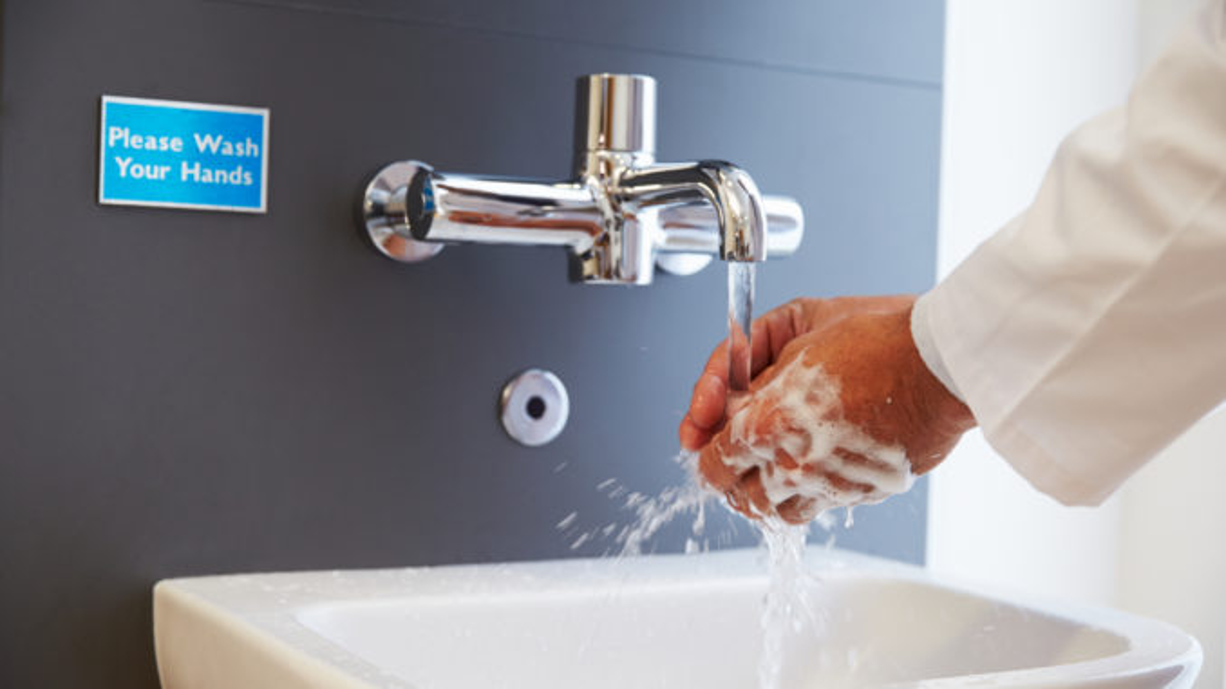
teleop here, will the round wall fitting at x=534, y=407 fit between the pads at 0.07 ft open? -> No.
